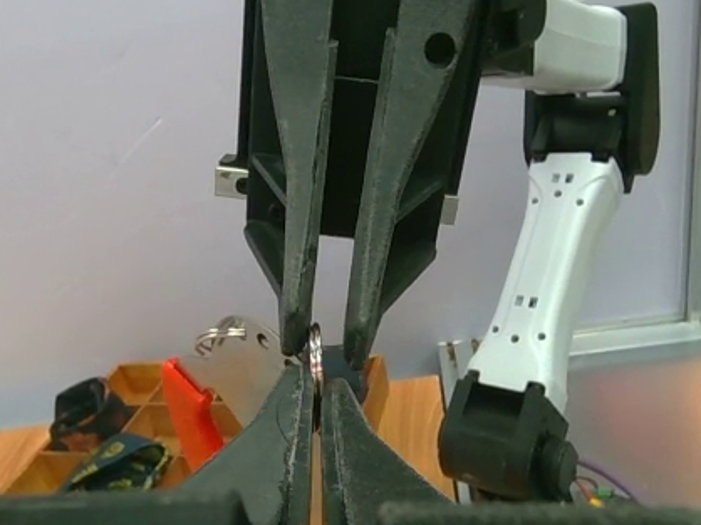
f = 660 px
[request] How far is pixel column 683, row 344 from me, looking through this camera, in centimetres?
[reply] 73
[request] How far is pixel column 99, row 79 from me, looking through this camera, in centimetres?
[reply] 69
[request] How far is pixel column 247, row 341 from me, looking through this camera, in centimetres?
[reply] 16
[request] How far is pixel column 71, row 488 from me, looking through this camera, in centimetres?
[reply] 59
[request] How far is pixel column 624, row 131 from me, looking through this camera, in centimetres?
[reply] 50
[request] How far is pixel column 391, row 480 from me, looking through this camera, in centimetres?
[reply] 8
